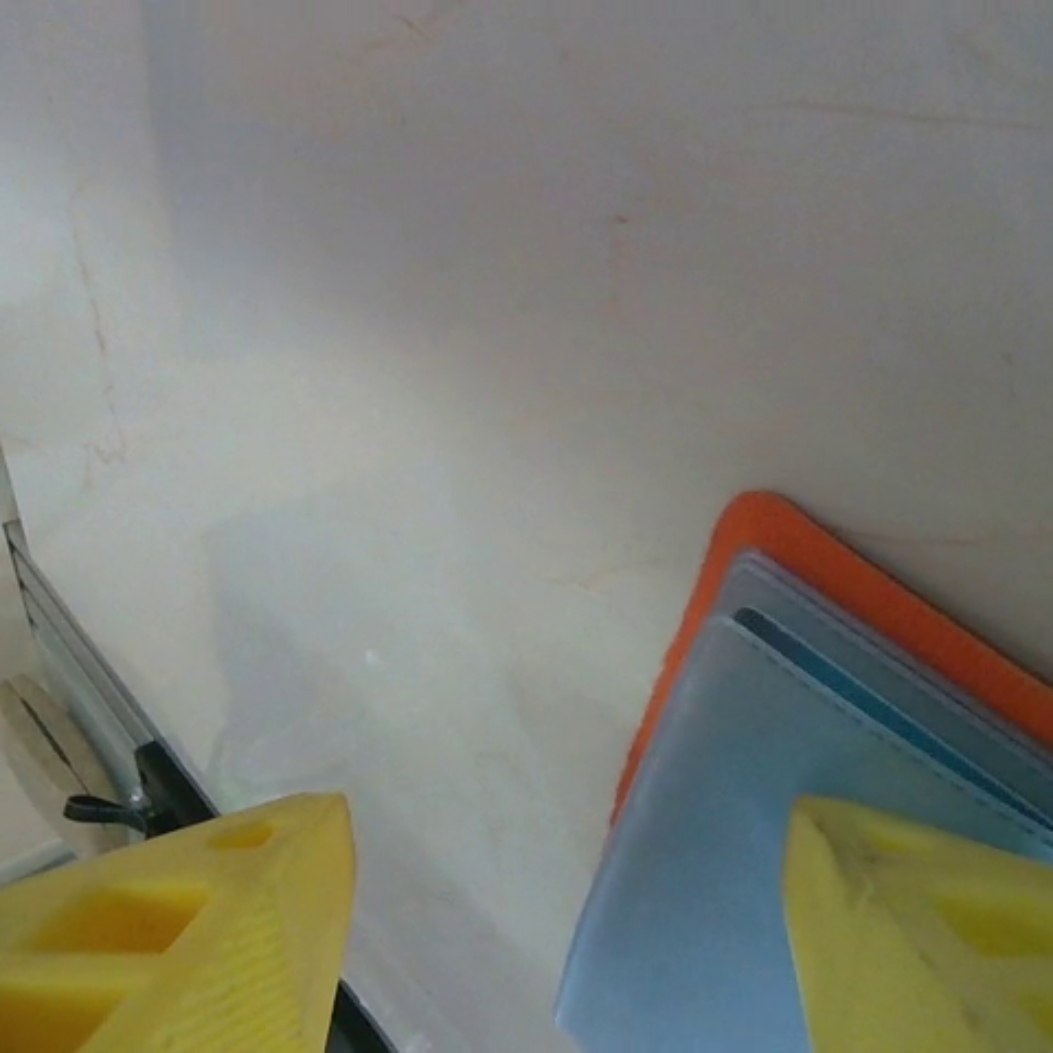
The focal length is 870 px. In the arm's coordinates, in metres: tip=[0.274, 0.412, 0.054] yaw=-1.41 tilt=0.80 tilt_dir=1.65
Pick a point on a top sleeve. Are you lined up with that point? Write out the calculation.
Top sleeve: pixel (738, 878)
Going straight down, the gripper lands at: (728, 722)
Gap right in the image: about 0.005 m
Gap up in the image: about -0.022 m
Image right, in the arm's axes = (cos(yaw), sin(yaw)) = (cos(-1.41), sin(-1.41)) = (0.160, -0.987)
Image up, in the arm's axes = (-sin(yaw), cos(yaw)) = (0.987, 0.160)
Move = gap right * image right + gap up * image up = 0.005 * (0.160, -0.987) + (-0.022) * (0.987, 0.160) = (-0.021, -0.008) m
Goal = tip + move = (0.274, 0.412) + (-0.021, -0.008) = (0.253, 0.404) m
Length of the move = sqrt((-0.021)^2 + (-0.008)^2) = 0.022 m
Lined up (within 0.02 m)? 0.022 >= 0.02, so no
